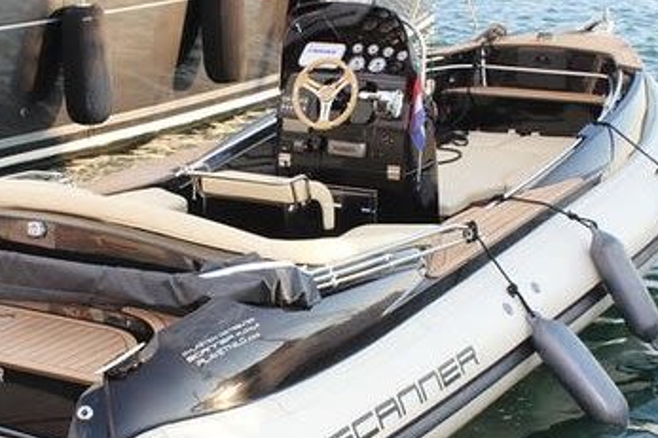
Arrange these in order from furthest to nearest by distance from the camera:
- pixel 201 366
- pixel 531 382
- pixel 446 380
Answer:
pixel 531 382 → pixel 446 380 → pixel 201 366

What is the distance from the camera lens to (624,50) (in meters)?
9.83

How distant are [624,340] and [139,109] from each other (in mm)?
6434

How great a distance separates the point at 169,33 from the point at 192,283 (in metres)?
8.00

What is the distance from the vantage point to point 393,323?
5744 millimetres

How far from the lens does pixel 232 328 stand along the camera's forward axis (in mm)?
4958

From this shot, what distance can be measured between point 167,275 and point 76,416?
2.52ft

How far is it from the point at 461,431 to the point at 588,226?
1.54 metres

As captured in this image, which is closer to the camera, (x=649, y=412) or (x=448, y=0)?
(x=649, y=412)

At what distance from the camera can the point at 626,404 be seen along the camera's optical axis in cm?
653

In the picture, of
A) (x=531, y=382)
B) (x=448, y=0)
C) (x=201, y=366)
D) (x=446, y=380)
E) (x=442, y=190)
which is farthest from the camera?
(x=448, y=0)

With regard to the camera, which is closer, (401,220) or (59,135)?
(401,220)

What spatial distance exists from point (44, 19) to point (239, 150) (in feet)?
13.7

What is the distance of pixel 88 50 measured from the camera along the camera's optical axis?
37.0 feet

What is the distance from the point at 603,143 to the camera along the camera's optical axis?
26.2ft

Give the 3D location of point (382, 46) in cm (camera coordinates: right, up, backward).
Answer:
(27, 89, -712)

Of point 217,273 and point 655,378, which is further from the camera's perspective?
point 655,378

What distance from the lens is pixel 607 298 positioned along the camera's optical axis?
296 inches

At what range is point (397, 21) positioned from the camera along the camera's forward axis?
7.08 m

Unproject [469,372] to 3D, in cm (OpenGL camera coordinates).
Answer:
(61, -67, -601)

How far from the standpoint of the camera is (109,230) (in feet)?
17.5

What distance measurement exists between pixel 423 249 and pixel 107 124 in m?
6.93

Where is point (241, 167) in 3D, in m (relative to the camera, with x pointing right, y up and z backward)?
(-0.49, 0.29, -7.74)
